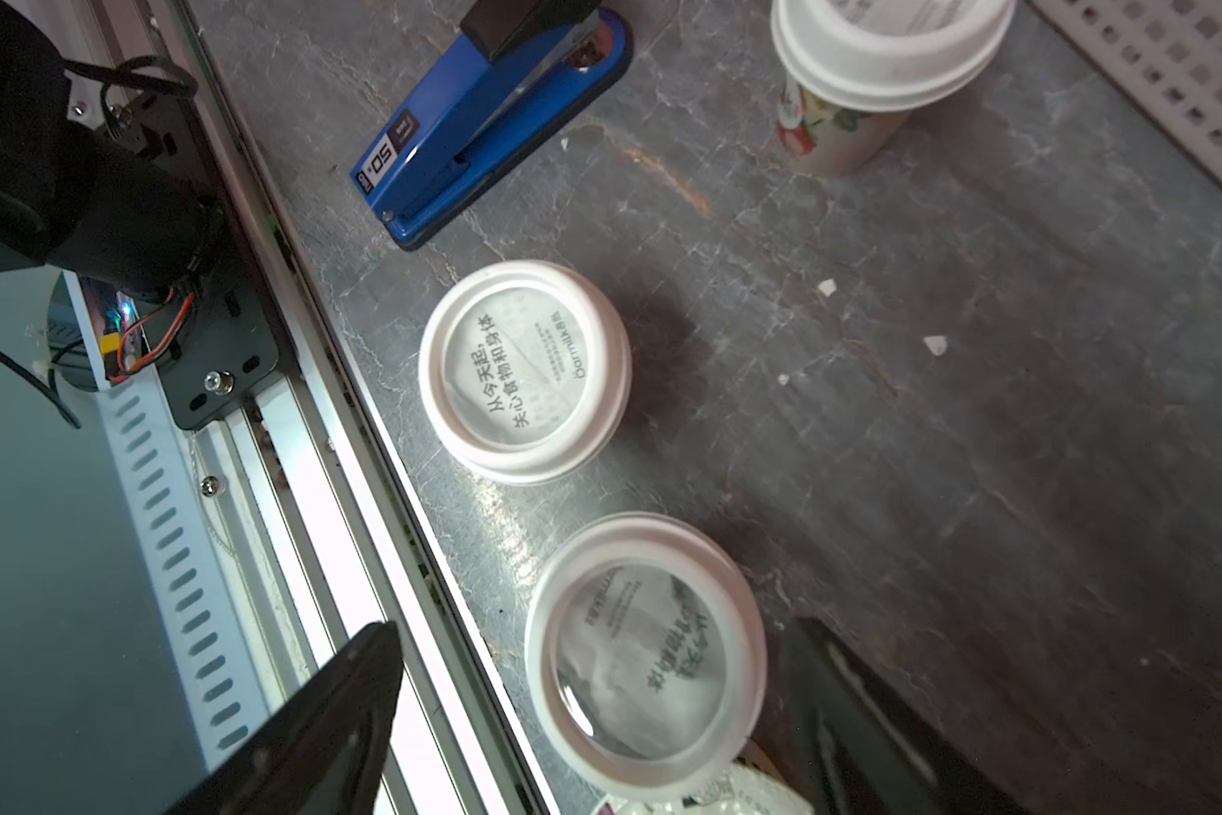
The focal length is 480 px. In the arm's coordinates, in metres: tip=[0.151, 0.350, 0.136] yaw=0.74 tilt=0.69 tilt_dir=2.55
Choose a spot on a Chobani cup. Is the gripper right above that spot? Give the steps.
Chobani cup: at (887, 26)
Spot straight below the gripper: (620, 593)
Error right in the image ~ 0.089 m
Error up in the image ~ 0.167 m
Image right, in the arm's axes = (cos(yaw), sin(yaw)) = (cos(0.74), sin(0.74)) = (0.738, 0.674)
Image up, in the arm's axes = (-sin(yaw), cos(yaw)) = (-0.674, 0.738)
Move = error right * image right + error up * image up = 0.089 * (0.738, 0.674) + 0.167 * (-0.674, 0.738) = (-0.047, 0.183) m
Goal = tip + move = (0.151, 0.350) + (-0.047, 0.183) = (0.104, 0.533) m
Distance to move = sqrt((-0.047)**2 + 0.183**2) = 0.189 m
Lined up (within 0.02 m)? 0.189 >= 0.02, so no
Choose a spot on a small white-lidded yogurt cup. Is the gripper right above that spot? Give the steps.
Small white-lidded yogurt cup: at (523, 343)
Spot straight below the gripper: (620, 593)
Error right in the image ~ -0.034 m
Error up in the image ~ 0.074 m
Image right, in the arm's axes = (cos(yaw), sin(yaw)) = (cos(0.74), sin(0.74)) = (0.738, 0.674)
Image up, in the arm's axes = (-sin(yaw), cos(yaw)) = (-0.674, 0.738)
Move = error right * image right + error up * image up = -0.034 * (0.738, 0.674) + 0.074 * (-0.674, 0.738) = (-0.075, 0.032) m
Goal = tip + move = (0.151, 0.350) + (-0.075, 0.032) = (0.076, 0.382) m
Distance to move = sqrt((-0.075)**2 + 0.032**2) = 0.082 m
Lined up (within 0.02 m)? 0.082 >= 0.02, so no
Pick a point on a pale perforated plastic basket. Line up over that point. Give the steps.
Pale perforated plastic basket: at (1146, 14)
Spot straight below the gripper: (620, 593)
Error right in the image ~ 0.217 m
Error up in the image ~ 0.212 m
Image right, in the arm's axes = (cos(yaw), sin(yaw)) = (cos(0.74), sin(0.74)) = (0.738, 0.674)
Image up, in the arm's axes = (-sin(yaw), cos(yaw)) = (-0.674, 0.738)
Move = error right * image right + error up * image up = 0.217 * (0.738, 0.674) + 0.212 * (-0.674, 0.738) = (0.017, 0.303) m
Goal = tip + move = (0.151, 0.350) + (0.017, 0.303) = (0.168, 0.653) m
Distance to move = sqrt(0.017**2 + 0.303**2) = 0.303 m
Lined up already (within 0.02 m)? 0.303 >= 0.02, so no
